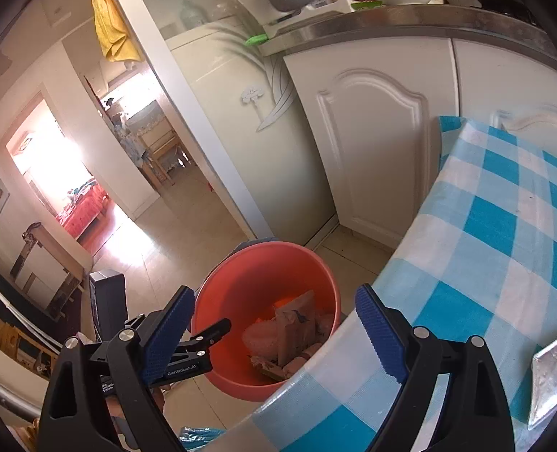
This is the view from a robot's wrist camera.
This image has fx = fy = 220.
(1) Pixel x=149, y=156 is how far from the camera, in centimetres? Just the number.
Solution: 203.7
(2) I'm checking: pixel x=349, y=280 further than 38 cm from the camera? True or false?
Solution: True.
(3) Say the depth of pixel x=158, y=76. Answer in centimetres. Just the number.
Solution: 34.9
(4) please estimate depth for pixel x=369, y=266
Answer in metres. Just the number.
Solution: 0.778
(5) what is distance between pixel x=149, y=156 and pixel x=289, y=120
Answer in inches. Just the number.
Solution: 80.9
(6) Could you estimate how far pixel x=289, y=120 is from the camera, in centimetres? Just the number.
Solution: 63.4
